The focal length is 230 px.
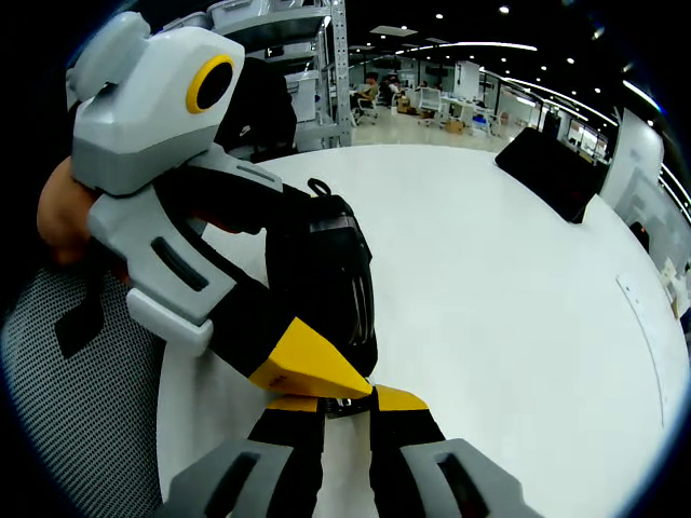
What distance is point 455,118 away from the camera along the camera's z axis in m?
2.732

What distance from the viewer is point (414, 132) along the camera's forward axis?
2.687m

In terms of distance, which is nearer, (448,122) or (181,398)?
(181,398)

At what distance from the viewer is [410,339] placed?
15.0 cm

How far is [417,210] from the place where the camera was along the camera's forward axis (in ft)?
0.825

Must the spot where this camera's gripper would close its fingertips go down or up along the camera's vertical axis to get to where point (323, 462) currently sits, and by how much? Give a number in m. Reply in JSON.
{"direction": "down", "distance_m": 0.047}

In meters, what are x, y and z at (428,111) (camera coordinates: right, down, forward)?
(1.300, -2.610, 2.850)

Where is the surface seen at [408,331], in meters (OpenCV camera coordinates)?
(0.043, 0.041, 0.153)

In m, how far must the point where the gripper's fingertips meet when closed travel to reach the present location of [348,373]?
0.048

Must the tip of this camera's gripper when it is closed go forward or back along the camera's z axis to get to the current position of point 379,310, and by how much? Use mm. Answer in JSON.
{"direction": "forward", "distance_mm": 42}

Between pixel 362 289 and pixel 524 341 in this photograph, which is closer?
pixel 362 289

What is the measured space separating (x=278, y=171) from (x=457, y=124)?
3.647 m

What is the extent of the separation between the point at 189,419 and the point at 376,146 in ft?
1.725

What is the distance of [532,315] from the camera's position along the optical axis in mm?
150

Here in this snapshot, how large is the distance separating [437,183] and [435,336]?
246 millimetres

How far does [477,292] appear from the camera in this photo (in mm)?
171

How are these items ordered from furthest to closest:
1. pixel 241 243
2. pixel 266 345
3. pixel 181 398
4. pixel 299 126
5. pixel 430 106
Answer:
1. pixel 430 106
2. pixel 299 126
3. pixel 241 243
4. pixel 181 398
5. pixel 266 345

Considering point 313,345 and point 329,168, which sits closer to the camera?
point 313,345

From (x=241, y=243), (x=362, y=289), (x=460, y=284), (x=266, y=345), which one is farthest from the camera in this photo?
(x=241, y=243)

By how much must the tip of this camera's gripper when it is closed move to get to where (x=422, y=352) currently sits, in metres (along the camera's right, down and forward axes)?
(0.047, -0.008, 0.017)

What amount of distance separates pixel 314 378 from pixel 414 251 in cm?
16.2

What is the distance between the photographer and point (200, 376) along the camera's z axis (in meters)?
0.134

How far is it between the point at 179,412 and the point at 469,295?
0.812 ft

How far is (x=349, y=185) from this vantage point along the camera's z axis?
0.990ft

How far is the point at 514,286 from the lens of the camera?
173mm

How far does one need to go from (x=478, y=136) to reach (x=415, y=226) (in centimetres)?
403.1

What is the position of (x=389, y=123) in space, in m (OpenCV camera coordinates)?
(0.636, -2.285, 2.910)
